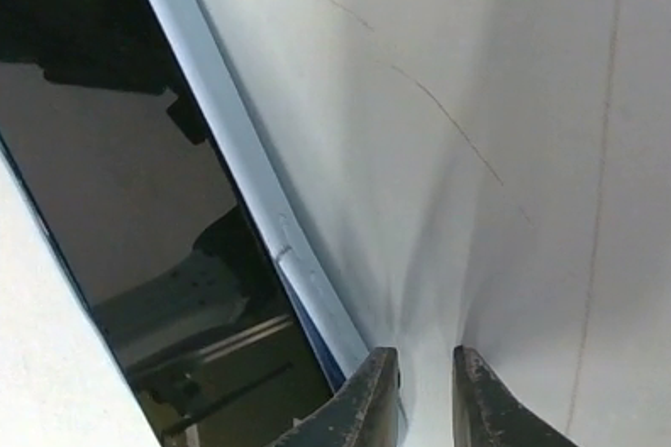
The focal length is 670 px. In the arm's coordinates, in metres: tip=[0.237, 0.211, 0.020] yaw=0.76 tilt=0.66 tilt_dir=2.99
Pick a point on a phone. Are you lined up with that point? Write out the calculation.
Phone: pixel (119, 131)
Spot straight below the gripper: (435, 351)
Offset right in the picture: about -0.075 m
Offset up in the picture: about 0.048 m
Picture right, in the arm's axes = (cos(yaw), sin(yaw)) = (cos(0.76), sin(0.76)) = (0.725, 0.689)
Picture up, in the arm's axes = (-sin(yaw), cos(yaw)) = (-0.689, 0.725)
Move = offset right * picture right + offset up * picture up = -0.075 * (0.725, 0.689) + 0.048 * (-0.689, 0.725) = (-0.087, -0.017) m
Target = tip + move = (0.237, 0.211) + (-0.087, -0.017) = (0.150, 0.194) m
Distance to move = sqrt((-0.087)^2 + (-0.017)^2) = 0.089 m
Lined up (within 0.02 m)? 0.089 >= 0.02, so no
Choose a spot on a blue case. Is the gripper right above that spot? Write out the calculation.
Blue case: pixel (293, 270)
Spot straight below the gripper: (435, 351)
Offset right in the picture: about -0.030 m
Offset up in the picture: about 0.020 m
Picture right, in the arm's axes = (cos(yaw), sin(yaw)) = (cos(0.76), sin(0.76)) = (0.725, 0.689)
Picture up, in the arm's axes = (-sin(yaw), cos(yaw)) = (-0.689, 0.725)
Move = offset right * picture right + offset up * picture up = -0.030 * (0.725, 0.689) + 0.020 * (-0.689, 0.725) = (-0.036, -0.006) m
Target = tip + move = (0.237, 0.211) + (-0.036, -0.006) = (0.201, 0.205) m
Distance to move = sqrt((-0.036)^2 + (-0.006)^2) = 0.036 m
Lined up (within 0.02 m)? 0.036 >= 0.02, so no
